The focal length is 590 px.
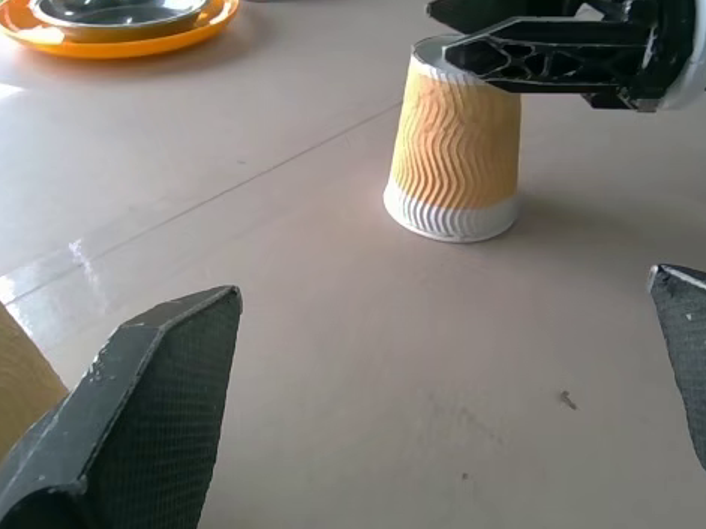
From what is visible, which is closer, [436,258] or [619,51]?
[619,51]

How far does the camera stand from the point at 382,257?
0.30m

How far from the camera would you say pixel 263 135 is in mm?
406

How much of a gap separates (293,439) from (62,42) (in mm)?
423

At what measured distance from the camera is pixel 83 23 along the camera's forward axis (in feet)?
1.72

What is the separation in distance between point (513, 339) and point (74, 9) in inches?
19.36

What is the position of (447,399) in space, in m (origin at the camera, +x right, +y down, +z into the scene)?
(0.037, 0.053, 0.230)

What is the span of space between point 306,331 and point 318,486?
0.07 meters

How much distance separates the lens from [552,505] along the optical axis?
0.637ft

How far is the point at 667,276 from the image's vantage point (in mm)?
93

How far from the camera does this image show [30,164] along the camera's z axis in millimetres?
379

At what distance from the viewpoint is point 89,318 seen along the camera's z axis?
270mm

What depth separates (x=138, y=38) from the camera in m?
0.50

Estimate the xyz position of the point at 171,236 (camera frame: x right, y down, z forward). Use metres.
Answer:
(-0.095, -0.015, 0.319)

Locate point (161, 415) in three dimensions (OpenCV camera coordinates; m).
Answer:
(-0.023, 0.018, 0.072)

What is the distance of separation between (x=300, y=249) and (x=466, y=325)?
0.10 m

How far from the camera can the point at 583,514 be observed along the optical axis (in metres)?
0.19

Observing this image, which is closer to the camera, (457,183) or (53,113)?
(457,183)

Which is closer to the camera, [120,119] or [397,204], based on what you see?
[397,204]

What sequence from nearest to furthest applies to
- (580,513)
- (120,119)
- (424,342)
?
(580,513), (424,342), (120,119)

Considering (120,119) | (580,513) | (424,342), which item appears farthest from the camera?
(120,119)

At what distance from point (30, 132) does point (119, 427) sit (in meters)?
0.41

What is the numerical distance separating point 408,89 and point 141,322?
24.5 cm
